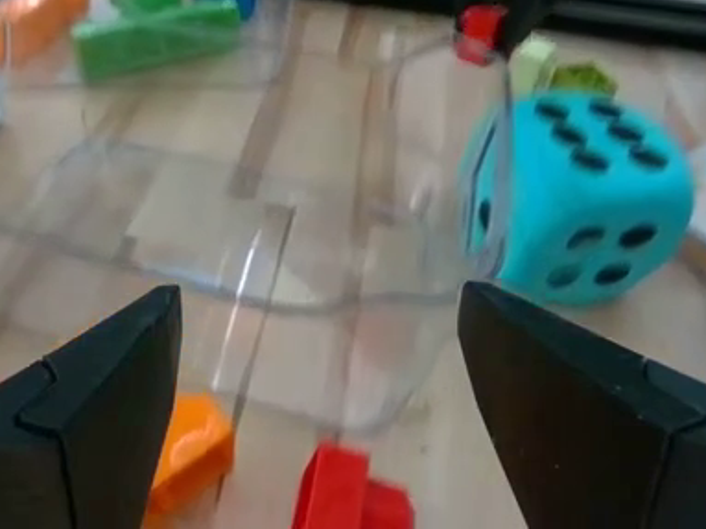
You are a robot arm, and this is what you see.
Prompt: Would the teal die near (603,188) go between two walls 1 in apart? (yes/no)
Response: No

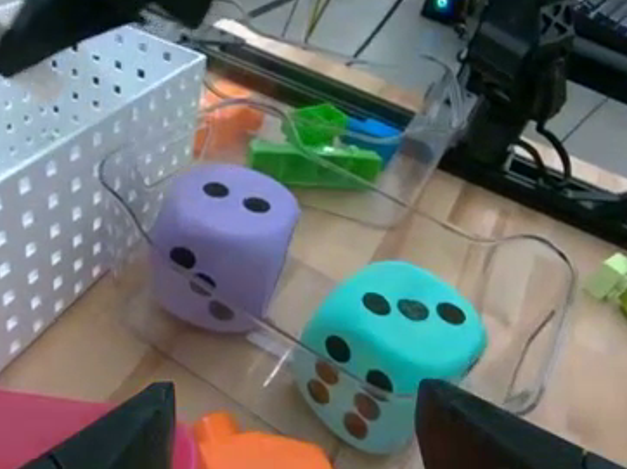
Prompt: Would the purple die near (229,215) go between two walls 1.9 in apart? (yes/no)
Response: No

